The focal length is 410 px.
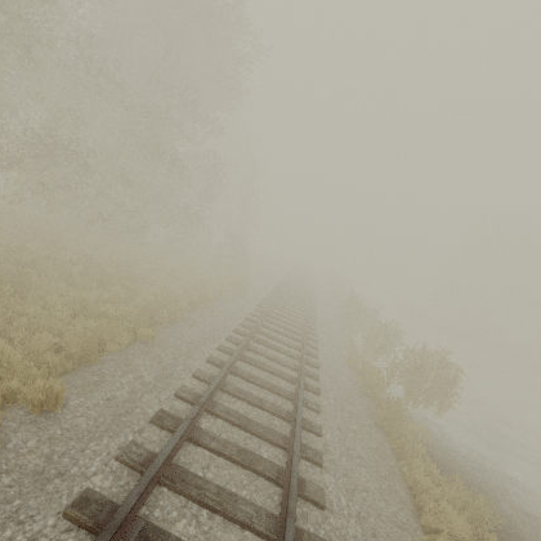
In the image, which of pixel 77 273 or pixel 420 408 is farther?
pixel 420 408

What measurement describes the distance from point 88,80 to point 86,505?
15471 mm

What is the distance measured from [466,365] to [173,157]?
25.2 meters

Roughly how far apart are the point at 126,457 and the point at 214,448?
1.30 m

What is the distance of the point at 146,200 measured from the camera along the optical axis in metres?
23.3

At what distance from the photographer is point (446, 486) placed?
28.8 ft

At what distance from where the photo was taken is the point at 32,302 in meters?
9.02

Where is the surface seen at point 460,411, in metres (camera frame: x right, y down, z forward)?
(7.10, 5.15, 17.08)

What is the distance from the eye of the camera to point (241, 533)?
184 inches

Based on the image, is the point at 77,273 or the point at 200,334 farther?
the point at 77,273

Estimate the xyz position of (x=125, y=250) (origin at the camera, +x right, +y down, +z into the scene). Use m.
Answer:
(-6.51, -0.97, 18.03)

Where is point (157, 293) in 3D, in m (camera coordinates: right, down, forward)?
(-3.86, 0.68, 13.97)

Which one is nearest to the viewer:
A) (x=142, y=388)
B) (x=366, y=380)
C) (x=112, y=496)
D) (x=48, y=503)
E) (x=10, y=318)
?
(x=48, y=503)

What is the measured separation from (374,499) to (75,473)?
442 centimetres

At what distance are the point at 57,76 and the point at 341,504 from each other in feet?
55.6

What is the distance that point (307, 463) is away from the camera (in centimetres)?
664

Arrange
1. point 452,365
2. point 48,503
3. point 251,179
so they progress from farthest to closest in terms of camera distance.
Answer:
point 251,179
point 452,365
point 48,503

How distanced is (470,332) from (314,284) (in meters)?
28.3

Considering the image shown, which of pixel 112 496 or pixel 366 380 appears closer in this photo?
pixel 112 496
